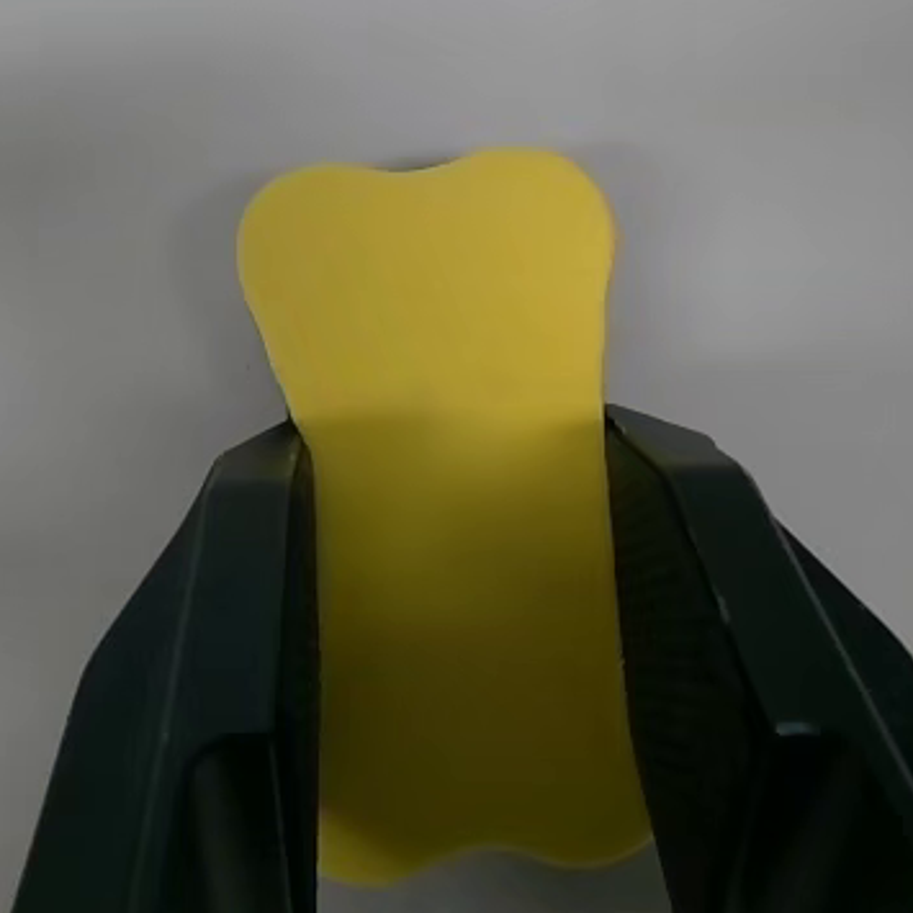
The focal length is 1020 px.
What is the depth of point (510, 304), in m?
0.094
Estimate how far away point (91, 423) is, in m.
0.110
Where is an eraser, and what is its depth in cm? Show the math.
Location: (433, 299)
Edge pixels: (419, 167), (477, 848)
Span in pixels = √((477 − 419)² + (848 − 167)²) = 683 px
Physical span ≈ 6.1 cm
Distance from the camera = focal length × physical span ÷ span in pixels = 1020 × 6.1 ÷ 683 = 9.1 cm
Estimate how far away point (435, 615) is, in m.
0.087
